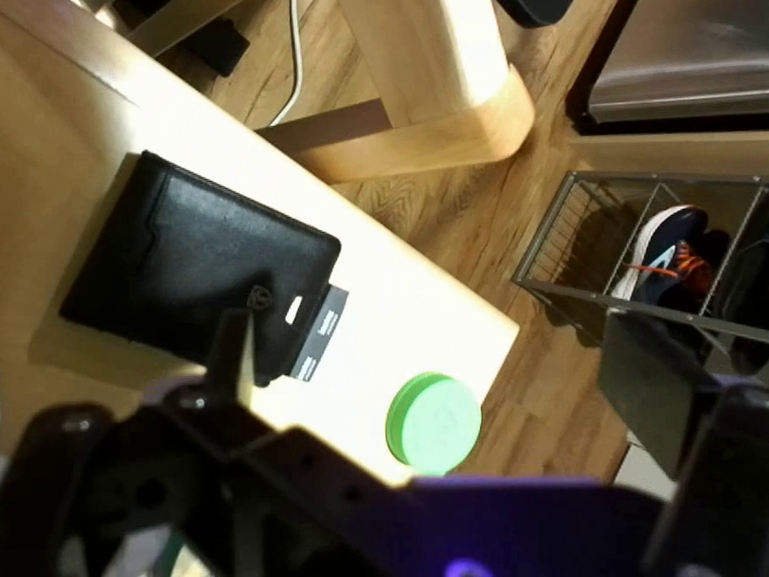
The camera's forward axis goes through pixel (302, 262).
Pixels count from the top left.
**The camera defines the axes x right, y down, z forward. What's the position of the black wallet relative to it in cm?**
[-5.1, -0.4, 31.5]

